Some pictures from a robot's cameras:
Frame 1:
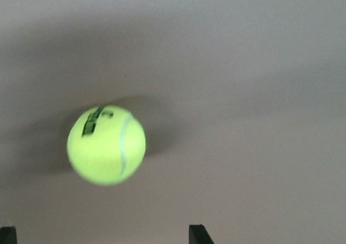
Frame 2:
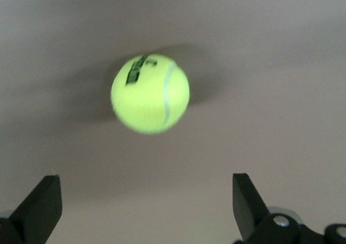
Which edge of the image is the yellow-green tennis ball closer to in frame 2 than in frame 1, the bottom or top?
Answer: Top.
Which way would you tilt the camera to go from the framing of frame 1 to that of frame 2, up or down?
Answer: Down.
